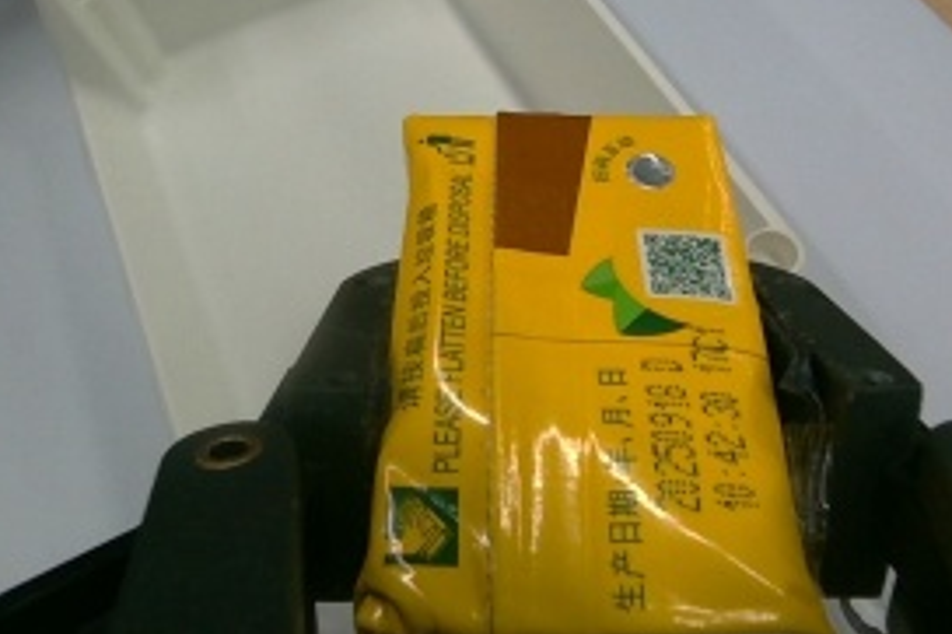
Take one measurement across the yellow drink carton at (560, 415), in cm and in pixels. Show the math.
Actual span ≈ 4.0 cm
Opposite edges: (390, 415), (778, 415)
Apparent span = 778 - 390 = 388 px
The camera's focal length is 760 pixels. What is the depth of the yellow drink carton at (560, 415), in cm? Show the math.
Depth = focal length × actual span / apparent span = 760 × 4.0 / 388 = 7.8 cm
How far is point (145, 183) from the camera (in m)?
0.348
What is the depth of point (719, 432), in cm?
7.7
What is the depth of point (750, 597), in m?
0.069
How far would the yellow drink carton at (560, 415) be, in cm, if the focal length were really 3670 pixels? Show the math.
Depth = focal length × actual span / apparent span = 3670 × 4.0 / 388 = 37.8 cm
